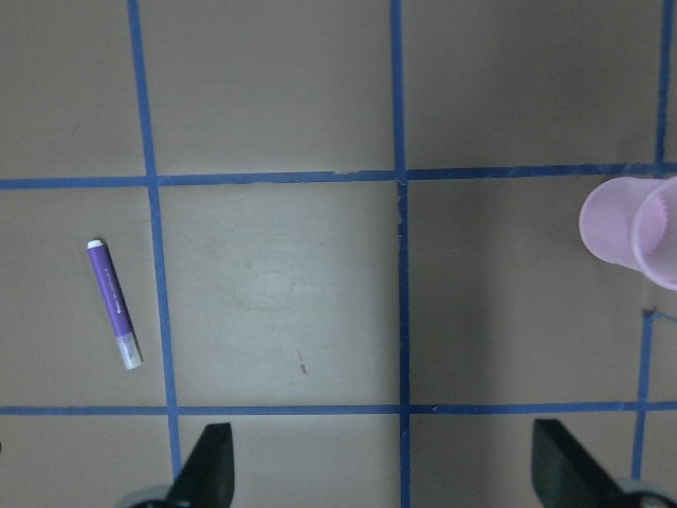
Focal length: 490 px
[request] Which way, and how far, should the hand shift sideways to be centered on the purple pen near (99,256)?
[reply] left by 25.2 cm
[request] Quick check: fingertips to the purple pen near (99,256), along the approach axis, how far?
[reply] 32.3 cm
